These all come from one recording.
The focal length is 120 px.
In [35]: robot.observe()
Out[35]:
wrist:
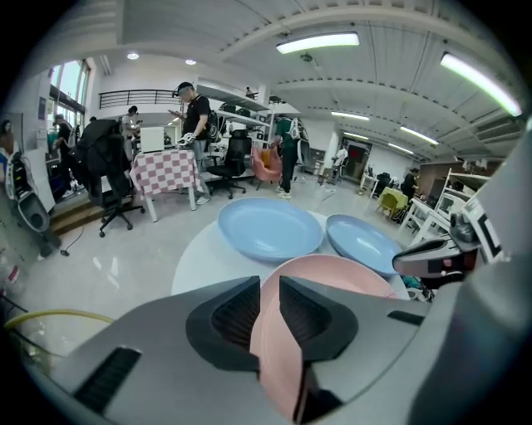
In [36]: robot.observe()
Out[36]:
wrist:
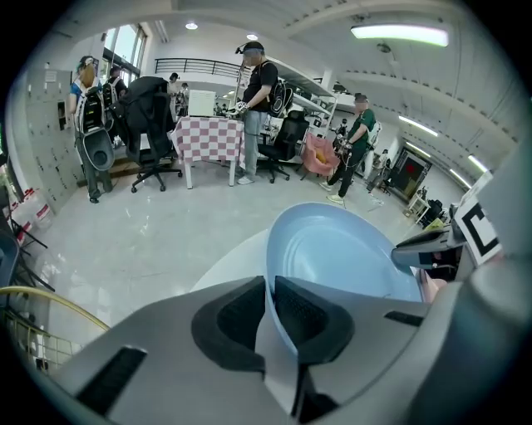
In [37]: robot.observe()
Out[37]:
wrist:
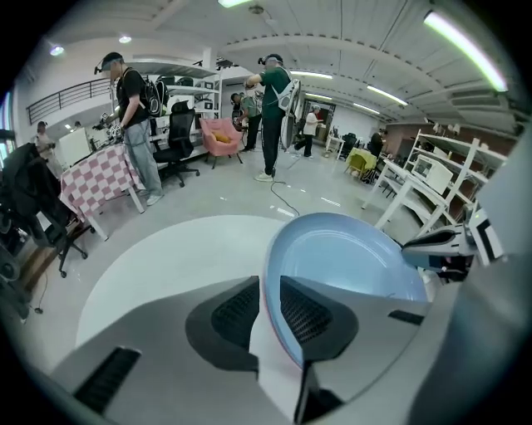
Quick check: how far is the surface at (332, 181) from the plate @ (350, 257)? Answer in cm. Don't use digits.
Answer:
Two hundred forty-six centimetres.
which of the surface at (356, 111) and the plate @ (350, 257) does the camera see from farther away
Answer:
The surface at (356, 111).
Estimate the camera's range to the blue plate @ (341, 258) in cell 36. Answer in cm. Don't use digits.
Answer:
Seventeen centimetres.
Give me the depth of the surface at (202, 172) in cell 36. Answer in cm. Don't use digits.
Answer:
One hundred sixty-one centimetres.
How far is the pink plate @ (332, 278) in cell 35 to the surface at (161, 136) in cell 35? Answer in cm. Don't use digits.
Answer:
One hundred seventy-one centimetres.
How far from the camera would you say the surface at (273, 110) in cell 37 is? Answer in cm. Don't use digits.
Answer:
One hundred twenty-eight centimetres.
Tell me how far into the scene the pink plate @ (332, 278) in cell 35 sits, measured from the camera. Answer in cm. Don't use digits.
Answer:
Twenty centimetres.
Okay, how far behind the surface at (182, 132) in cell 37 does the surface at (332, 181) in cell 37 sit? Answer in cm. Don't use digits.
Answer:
Eighty-seven centimetres.
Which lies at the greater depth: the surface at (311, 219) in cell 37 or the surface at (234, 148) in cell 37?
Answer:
The surface at (234, 148) in cell 37.
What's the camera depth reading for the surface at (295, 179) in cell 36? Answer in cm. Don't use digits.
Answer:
Two hundred nineteen centimetres.
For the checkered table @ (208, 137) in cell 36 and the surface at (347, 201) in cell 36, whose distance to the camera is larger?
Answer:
The surface at (347, 201) in cell 36.
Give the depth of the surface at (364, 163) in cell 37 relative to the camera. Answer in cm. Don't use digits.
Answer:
Two hundred twenty-eight centimetres.
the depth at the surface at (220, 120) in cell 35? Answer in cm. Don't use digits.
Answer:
One hundred forty-four centimetres.
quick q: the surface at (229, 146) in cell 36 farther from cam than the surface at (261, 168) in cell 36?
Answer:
No.
